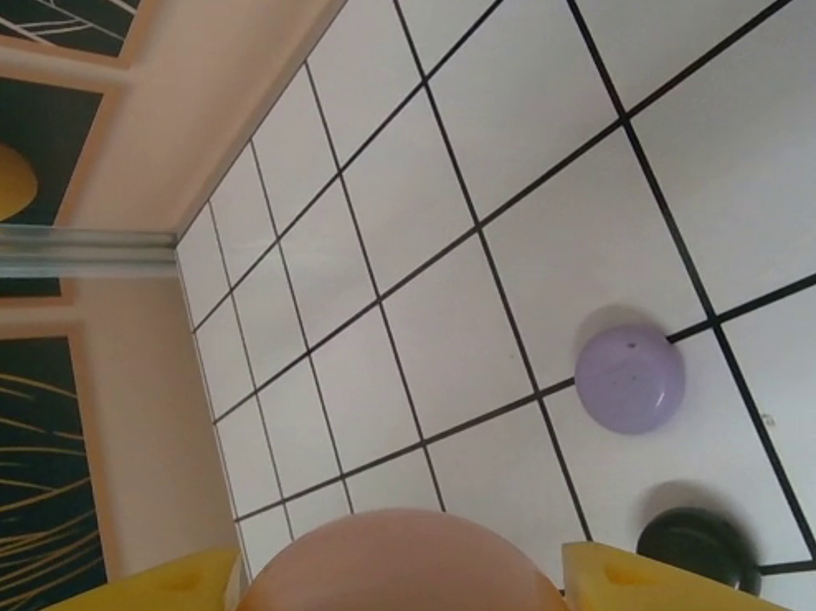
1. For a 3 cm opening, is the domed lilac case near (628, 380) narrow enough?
No.
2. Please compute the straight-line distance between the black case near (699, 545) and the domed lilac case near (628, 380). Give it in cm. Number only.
7.2
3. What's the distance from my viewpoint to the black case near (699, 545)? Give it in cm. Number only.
26.4
